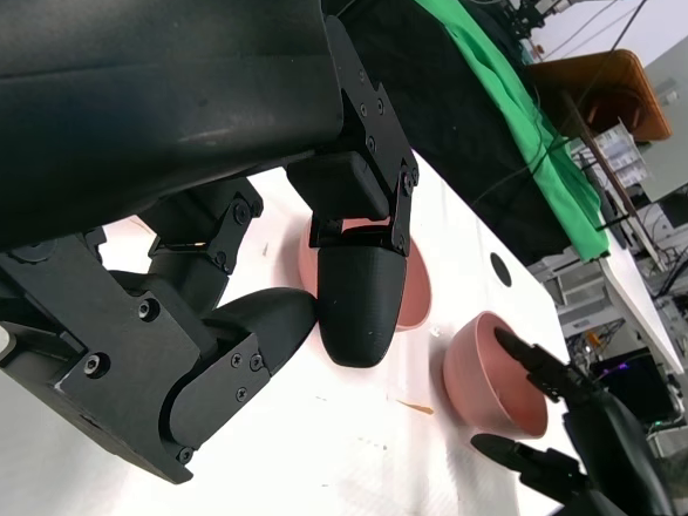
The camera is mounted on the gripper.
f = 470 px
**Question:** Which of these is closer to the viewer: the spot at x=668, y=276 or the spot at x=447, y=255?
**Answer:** The spot at x=447, y=255

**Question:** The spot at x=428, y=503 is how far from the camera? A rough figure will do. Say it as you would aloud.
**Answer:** Three hundred forty-six millimetres

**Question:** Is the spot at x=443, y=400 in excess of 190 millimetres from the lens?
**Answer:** Yes

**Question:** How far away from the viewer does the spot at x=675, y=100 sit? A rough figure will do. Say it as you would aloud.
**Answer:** One thousand four hundred sixty-two millimetres

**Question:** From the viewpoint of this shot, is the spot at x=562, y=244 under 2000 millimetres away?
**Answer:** Yes

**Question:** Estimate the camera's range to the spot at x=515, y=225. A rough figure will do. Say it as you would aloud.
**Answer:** One thousand eighty-four millimetres

